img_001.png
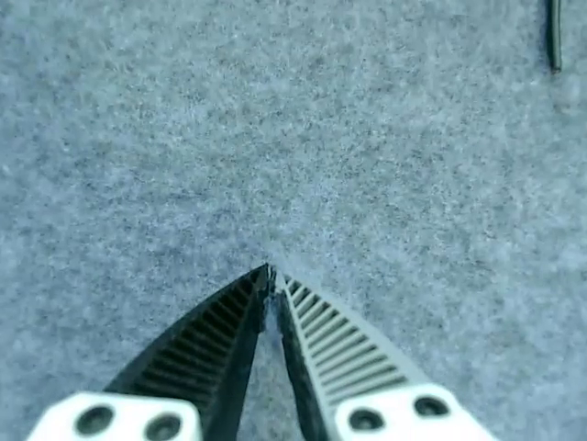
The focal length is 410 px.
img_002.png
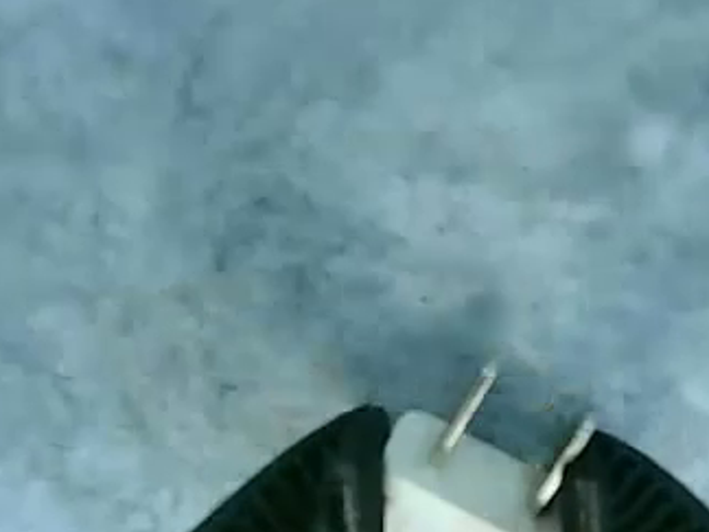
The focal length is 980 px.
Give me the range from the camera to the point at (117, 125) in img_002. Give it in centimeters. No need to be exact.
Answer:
11
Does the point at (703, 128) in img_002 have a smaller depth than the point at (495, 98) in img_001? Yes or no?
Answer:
yes
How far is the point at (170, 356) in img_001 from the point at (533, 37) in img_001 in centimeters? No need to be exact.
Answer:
15
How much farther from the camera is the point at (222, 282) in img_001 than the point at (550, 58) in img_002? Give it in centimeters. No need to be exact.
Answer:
4
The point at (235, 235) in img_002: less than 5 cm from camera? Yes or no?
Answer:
no
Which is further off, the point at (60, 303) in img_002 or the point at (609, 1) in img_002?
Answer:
point at (60, 303) in img_002
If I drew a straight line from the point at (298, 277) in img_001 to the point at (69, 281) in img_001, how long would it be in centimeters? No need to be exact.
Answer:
7
